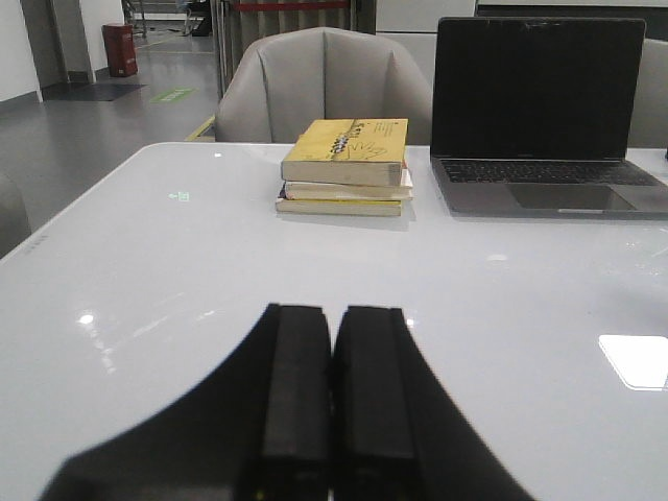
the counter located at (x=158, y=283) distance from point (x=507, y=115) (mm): 572
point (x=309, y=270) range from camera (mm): 503
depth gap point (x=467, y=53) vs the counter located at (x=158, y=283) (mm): 282
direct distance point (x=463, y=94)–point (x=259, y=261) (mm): 444
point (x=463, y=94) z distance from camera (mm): 779
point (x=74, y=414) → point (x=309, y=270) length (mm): 234
